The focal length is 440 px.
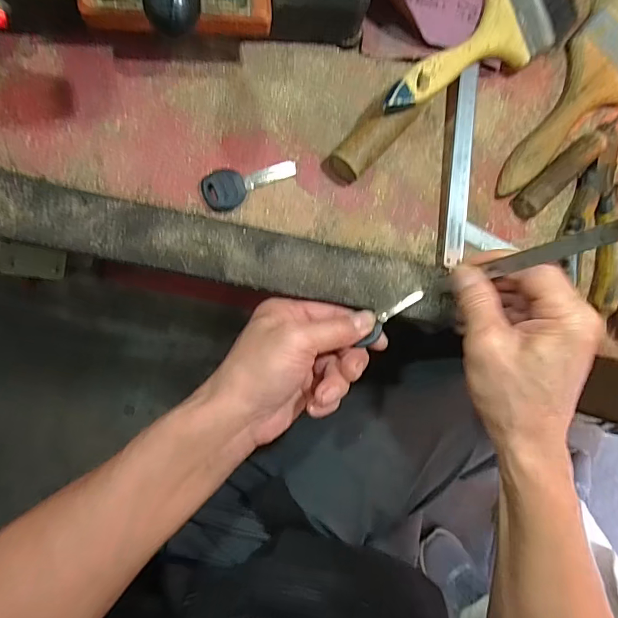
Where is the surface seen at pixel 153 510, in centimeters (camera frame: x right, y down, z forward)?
(-9.6, 12.4, 26.9)

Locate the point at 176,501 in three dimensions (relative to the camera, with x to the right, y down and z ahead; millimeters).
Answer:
(-84, 122, 277)

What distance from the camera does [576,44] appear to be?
35.1 cm

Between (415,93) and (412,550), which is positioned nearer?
(415,93)

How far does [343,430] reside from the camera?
0.385 meters

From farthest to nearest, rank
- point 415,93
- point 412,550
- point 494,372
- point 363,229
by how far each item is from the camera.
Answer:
1. point 412,550
2. point 363,229
3. point 415,93
4. point 494,372

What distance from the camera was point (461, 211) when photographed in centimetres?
32.9

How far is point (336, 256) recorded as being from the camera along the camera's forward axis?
1.041ft

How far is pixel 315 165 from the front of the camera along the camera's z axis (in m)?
0.324

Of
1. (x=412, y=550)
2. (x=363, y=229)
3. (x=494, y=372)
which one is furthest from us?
(x=412, y=550)

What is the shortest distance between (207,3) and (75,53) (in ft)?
0.359

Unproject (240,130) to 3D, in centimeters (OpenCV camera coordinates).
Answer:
(-5.0, -12.9, 31.6)

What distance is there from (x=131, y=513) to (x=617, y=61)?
0.490 meters

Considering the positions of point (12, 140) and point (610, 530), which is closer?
point (12, 140)

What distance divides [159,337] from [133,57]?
73.7cm

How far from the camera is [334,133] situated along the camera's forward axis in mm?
327

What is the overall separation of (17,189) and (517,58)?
36.6 cm

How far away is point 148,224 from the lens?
0.296 meters

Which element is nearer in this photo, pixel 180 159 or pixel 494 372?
pixel 494 372

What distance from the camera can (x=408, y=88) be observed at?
0.292 meters

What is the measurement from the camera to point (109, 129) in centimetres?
30.2

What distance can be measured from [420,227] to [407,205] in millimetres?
20
